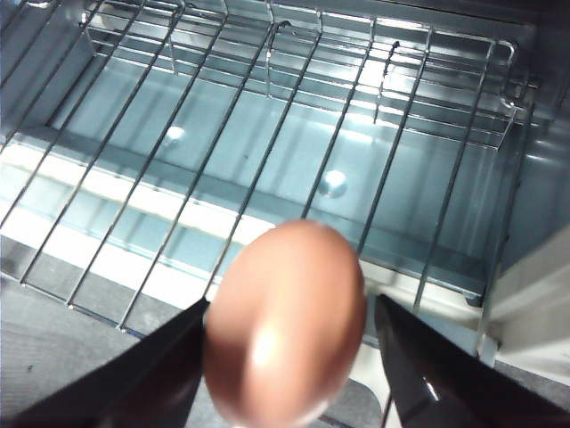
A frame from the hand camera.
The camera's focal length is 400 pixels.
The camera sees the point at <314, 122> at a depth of 234 mm.
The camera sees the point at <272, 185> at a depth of 220 mm.
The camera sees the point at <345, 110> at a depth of 221 mm.
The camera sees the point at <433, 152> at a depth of 219 mm.
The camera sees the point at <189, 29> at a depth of 260 mm.
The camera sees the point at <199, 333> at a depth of 106 mm.
